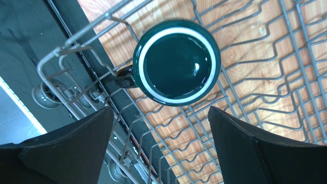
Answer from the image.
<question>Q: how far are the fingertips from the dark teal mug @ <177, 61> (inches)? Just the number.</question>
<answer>1.8</answer>
